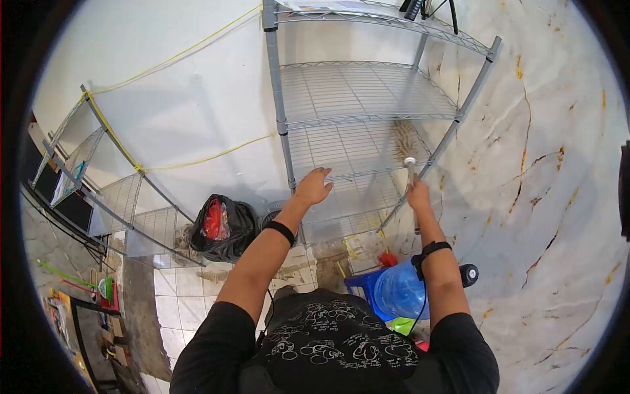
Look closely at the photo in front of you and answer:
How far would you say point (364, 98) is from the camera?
0.53 m

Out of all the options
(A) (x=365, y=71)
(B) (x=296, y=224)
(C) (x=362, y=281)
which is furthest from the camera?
(C) (x=362, y=281)

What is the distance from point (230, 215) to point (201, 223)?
0.18 m

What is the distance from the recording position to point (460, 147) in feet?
2.10

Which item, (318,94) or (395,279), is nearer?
(318,94)

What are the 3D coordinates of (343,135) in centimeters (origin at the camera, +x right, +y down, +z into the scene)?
(6.4, -22.7, 79.5)

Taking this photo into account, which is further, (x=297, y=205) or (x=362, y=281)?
(x=362, y=281)

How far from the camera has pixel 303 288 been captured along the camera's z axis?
50.95 inches

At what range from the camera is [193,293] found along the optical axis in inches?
45.91

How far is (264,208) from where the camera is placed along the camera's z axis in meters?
1.42

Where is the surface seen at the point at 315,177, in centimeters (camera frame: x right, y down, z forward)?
(-3.3, -3.8, 53.5)

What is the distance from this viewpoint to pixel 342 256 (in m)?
1.45

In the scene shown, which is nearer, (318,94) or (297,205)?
(297,205)

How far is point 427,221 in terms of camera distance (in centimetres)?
48.1

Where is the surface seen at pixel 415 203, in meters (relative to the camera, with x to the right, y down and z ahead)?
(0.247, 0.035, 0.532)

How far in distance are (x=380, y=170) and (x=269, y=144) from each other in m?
0.60

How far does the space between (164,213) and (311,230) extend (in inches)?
44.23

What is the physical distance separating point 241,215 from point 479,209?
105.4cm

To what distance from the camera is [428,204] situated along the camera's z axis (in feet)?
1.71

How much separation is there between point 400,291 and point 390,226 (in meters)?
0.66

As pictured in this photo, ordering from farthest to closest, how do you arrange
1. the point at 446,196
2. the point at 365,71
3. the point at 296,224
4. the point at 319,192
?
1. the point at 446,196
2. the point at 365,71
3. the point at 319,192
4. the point at 296,224

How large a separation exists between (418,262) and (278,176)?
92.9 cm

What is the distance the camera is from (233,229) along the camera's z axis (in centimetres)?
97.3
